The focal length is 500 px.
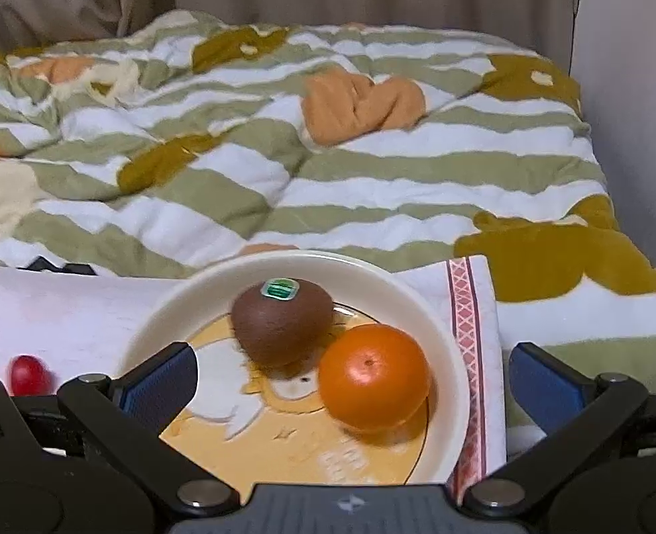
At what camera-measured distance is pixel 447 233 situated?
1.818ft

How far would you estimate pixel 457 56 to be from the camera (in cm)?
96.7

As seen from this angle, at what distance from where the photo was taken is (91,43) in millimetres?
1183

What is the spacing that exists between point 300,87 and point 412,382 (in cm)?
69.6

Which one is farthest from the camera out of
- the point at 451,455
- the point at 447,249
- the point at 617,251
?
the point at 447,249

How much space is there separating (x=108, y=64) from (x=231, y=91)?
366mm

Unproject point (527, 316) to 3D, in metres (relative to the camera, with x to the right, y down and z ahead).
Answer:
(0.184, 0.047, 0.437)

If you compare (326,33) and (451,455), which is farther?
(326,33)

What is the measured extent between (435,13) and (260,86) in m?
0.61

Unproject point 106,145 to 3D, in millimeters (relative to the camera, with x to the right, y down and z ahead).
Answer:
(-398, -210, 814)

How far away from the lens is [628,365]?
1.284 feet

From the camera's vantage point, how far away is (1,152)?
844 millimetres

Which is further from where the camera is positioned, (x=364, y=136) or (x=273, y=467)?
(x=364, y=136)

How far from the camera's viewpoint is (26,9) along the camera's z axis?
1.13 metres

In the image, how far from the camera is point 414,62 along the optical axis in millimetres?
960

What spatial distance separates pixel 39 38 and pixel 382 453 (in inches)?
60.28

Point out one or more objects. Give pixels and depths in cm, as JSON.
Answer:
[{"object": "red fruit", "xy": [29, 374], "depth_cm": 28.4}, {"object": "brown kiwi", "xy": [282, 324], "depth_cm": 28.0}, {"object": "cream plate", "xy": [450, 347], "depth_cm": 26.8}, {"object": "striped quilt", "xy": [242, 152], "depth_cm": 71.5}]

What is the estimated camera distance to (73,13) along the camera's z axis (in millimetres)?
1165
